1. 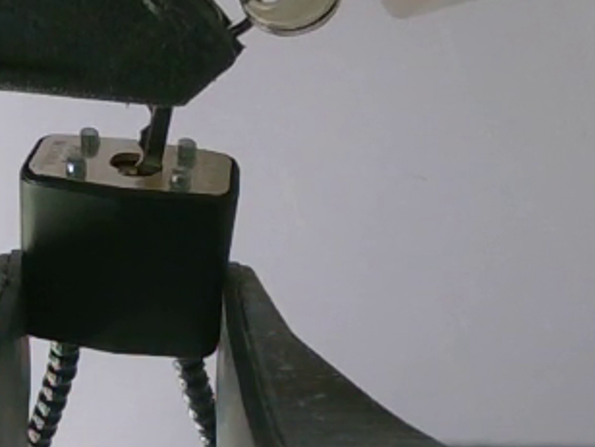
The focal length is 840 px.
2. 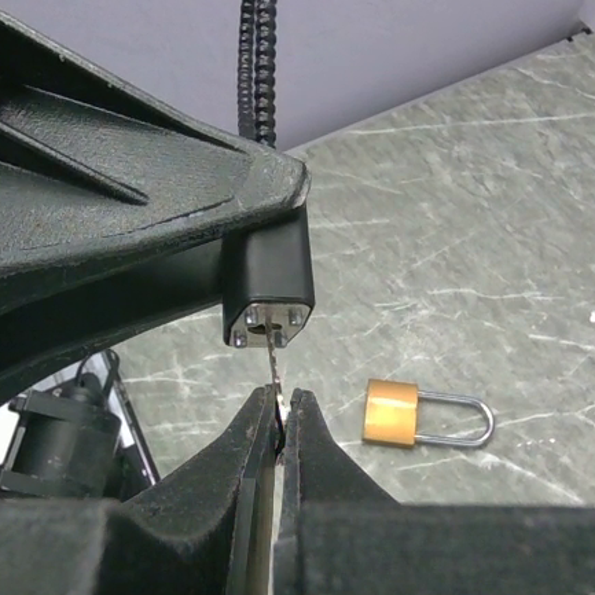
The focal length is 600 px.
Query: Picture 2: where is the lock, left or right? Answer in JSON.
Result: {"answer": "right"}
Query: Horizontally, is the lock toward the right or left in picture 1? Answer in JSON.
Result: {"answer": "left"}
